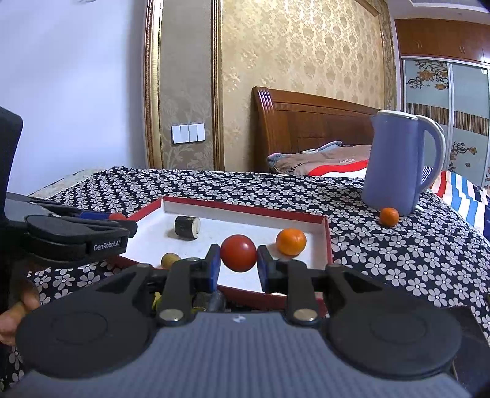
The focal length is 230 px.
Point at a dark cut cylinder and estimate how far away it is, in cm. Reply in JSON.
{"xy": [187, 227], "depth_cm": 35.8}
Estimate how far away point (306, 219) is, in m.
0.38
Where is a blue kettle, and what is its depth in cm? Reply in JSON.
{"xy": [398, 165], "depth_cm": 41.7}
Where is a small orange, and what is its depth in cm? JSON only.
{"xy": [389, 216], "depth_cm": 38.3}
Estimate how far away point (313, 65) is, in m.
1.49
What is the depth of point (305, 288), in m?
0.07
